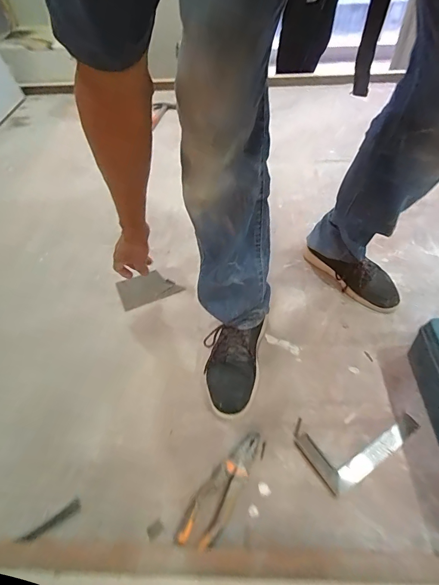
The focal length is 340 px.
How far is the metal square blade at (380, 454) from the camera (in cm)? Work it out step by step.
Opposite edges: (338, 486), (416, 421)
True size across the view: about 17.5 cm
Size in the image = sqrt((416 - 338)^2 + (486 - 421)^2) = 102 px
Depth = focal length * true size / size in the image = 340 * 17.5 / 102 = 58.3 cm
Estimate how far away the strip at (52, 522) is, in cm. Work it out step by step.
Opposite edges: (18, 542), (79, 500)
True size across the view: about 11.4 cm
Size in the image = sqrt((79 - 18)^2 + (542 - 500)^2) = 74 px
Depth = focal length * true size / size in the image = 340 * 11.4 / 74 = 52.4 cm
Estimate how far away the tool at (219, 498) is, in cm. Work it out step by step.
Opposite edges: (251, 431), (191, 546)
True size across the view: about 20.9 cm
Size in the image = sqrt((251 - 191)^2 + (546 - 431)^2) = 130 px
Depth = focal length * true size / size in the image = 340 * 20.9 / 130 = 54.7 cm
